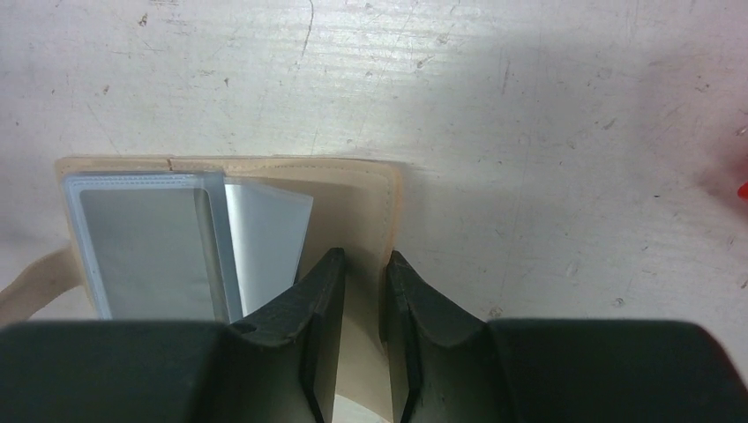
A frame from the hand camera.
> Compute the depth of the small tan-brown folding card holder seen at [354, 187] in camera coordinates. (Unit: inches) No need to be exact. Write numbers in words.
Six inches
